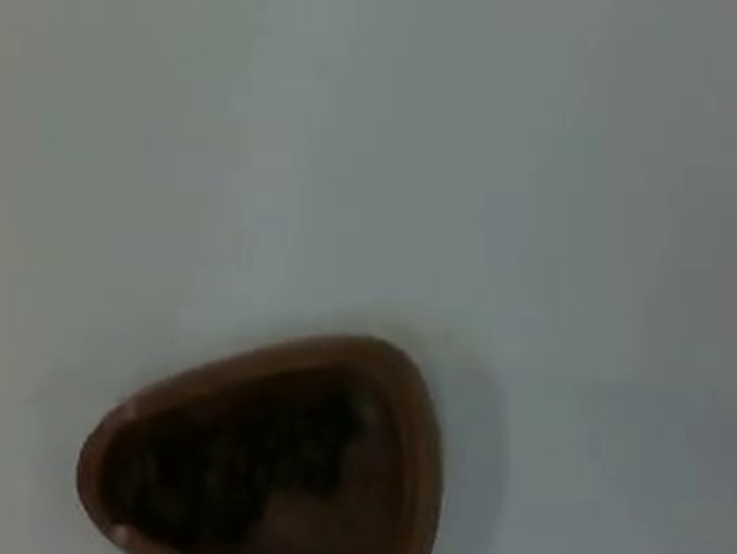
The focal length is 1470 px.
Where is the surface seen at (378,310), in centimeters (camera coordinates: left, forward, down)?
(-0.3, 40.2, 0.9)

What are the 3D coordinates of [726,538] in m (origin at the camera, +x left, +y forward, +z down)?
(-0.089, 0.375, 0.066)

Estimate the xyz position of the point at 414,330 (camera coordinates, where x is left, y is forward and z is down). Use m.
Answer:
(-0.012, 0.400, 0.014)

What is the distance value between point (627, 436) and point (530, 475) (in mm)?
27

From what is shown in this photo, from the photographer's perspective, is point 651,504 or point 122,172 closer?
point 651,504

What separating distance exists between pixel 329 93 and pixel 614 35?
0.080 meters

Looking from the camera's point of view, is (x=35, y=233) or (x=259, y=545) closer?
(x=259, y=545)

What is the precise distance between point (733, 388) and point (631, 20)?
0.346ft

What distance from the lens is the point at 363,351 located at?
1.234ft

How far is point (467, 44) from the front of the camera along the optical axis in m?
0.418

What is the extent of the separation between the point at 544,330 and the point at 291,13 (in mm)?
119

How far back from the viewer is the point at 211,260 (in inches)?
16.24

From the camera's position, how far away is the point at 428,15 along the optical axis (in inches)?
16.62

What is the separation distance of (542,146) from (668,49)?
1.69 inches

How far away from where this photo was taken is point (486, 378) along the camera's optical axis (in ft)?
1.292

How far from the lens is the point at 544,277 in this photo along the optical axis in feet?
1.307

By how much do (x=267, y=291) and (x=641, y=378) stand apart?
10.4 cm

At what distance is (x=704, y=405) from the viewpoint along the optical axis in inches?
15.13

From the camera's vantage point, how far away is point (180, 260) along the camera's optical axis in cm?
41.4

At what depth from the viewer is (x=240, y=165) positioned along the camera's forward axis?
1.373 feet

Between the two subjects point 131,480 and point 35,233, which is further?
point 35,233
